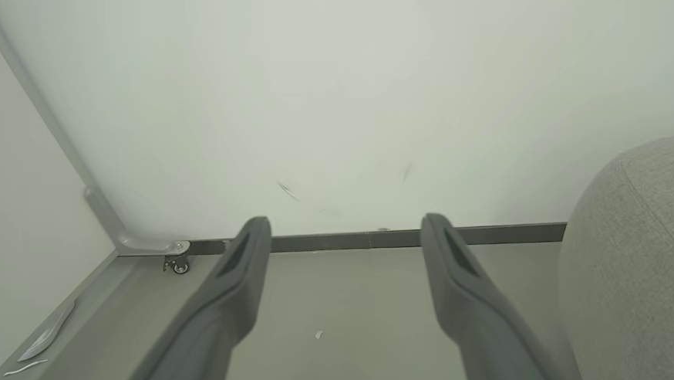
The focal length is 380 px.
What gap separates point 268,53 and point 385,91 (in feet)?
0.68

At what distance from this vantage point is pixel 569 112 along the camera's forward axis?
610mm

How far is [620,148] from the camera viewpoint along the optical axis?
62.3 centimetres

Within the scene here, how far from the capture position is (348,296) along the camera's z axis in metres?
0.75

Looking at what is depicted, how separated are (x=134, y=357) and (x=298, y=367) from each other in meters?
0.35

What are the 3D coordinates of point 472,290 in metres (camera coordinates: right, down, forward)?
(0.028, 0.021, 0.079)

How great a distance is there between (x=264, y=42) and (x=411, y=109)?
0.27 meters

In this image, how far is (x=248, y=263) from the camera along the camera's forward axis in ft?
0.29

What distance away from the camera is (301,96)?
2.255ft

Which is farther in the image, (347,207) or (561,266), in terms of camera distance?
(347,207)

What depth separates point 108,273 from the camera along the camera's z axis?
3.009 feet

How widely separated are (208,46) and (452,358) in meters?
0.66

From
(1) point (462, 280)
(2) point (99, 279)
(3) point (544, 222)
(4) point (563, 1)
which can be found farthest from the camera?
(2) point (99, 279)

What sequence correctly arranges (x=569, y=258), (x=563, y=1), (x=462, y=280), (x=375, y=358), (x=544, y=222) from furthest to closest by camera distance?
(x=544, y=222) > (x=375, y=358) > (x=563, y=1) > (x=569, y=258) > (x=462, y=280)

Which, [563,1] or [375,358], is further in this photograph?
[375,358]

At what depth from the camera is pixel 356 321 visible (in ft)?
2.27

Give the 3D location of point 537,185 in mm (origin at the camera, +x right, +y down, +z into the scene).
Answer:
(360, -7, 691)

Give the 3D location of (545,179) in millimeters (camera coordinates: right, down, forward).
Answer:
(368, -18, 681)

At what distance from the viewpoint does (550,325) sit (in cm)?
60.6

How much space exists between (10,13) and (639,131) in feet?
3.70

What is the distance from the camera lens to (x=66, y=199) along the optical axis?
83.1cm

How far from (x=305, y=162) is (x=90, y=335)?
0.62m
